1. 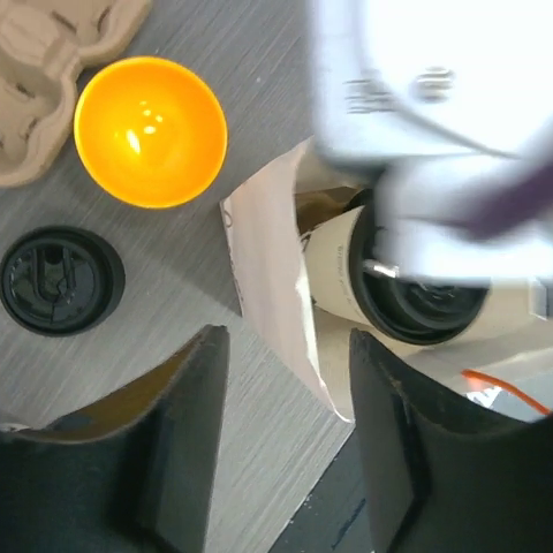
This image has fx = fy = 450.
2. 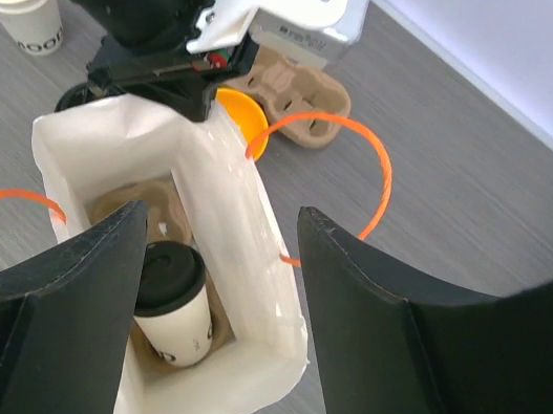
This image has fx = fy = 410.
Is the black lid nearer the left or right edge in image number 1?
Left
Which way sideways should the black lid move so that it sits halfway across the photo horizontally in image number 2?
Right
